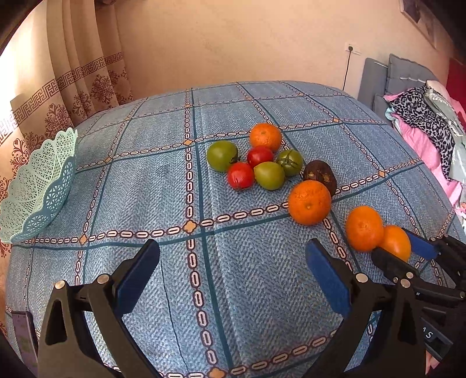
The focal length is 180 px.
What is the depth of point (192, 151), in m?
0.222
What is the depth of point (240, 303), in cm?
11.2
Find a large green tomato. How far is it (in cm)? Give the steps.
Pixel: (222, 152)
Endpoints: (210, 165), (233, 144)
Span in pixels = sqrt((233 - 210)^2 + (165 - 144)^2) = 31 px
Physical span ≈ 3.3 cm
Depth = focal length * physical span / span in pixels = 180 * 3.3 / 31 = 19.2 cm
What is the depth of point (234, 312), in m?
0.109
